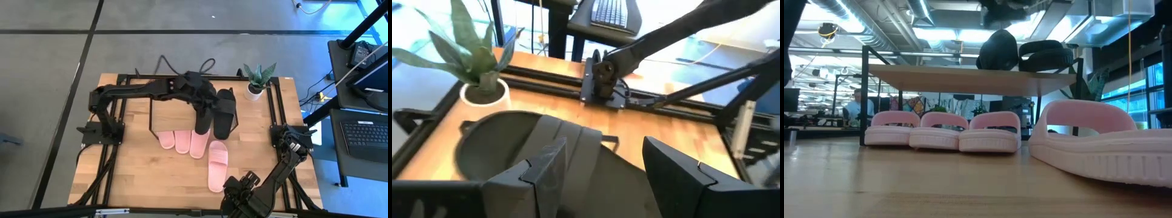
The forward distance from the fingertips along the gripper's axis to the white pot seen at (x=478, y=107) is 11.1 inches.
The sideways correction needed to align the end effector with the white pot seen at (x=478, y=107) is 9.2 inches to the left.
